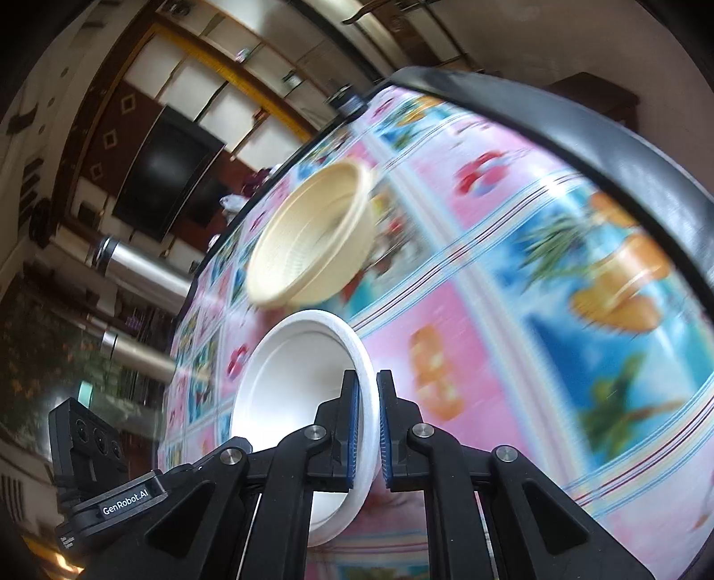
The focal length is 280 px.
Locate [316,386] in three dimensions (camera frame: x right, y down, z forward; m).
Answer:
(-0.032, 0.052, 0.174)

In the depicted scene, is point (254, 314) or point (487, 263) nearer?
point (487, 263)

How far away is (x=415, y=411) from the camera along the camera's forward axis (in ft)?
0.29

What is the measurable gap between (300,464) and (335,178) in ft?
0.76

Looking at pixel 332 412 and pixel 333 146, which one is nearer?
pixel 332 412

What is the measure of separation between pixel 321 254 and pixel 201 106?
94.21 inches

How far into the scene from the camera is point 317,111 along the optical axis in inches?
67.72

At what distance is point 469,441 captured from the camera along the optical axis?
0.11 m

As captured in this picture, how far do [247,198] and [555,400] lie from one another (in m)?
2.52

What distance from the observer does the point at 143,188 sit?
1676 mm

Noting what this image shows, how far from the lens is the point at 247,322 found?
301 mm

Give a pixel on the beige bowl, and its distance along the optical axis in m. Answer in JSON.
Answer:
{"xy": [313, 237], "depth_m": 0.275}

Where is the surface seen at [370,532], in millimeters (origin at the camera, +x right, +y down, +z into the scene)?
(3, 126, 115)

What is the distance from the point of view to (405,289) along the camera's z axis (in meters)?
0.17

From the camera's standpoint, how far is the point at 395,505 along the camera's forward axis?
0.12 metres

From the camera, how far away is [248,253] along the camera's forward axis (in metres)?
0.41

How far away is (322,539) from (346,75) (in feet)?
7.66

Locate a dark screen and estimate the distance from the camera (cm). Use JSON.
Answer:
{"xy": [170, 174], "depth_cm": 170.1}

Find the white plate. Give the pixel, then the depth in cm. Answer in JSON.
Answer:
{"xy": [290, 379], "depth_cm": 17.8}

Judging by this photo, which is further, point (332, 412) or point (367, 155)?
point (367, 155)
